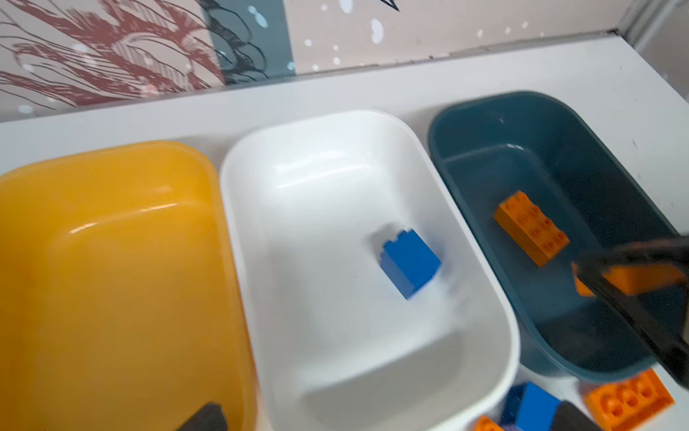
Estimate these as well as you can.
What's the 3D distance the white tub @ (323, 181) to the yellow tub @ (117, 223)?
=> Roughly 0.180 m
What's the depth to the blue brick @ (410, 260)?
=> Roughly 0.265 m
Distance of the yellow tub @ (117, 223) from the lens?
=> Roughly 0.316 m
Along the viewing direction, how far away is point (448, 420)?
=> Roughly 0.182 m
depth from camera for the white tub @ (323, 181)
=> Roughly 0.339 m
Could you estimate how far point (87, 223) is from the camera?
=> Roughly 0.312 m
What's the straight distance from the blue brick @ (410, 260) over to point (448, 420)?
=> Roughly 0.112 m
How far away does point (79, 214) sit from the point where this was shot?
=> Roughly 0.306 m
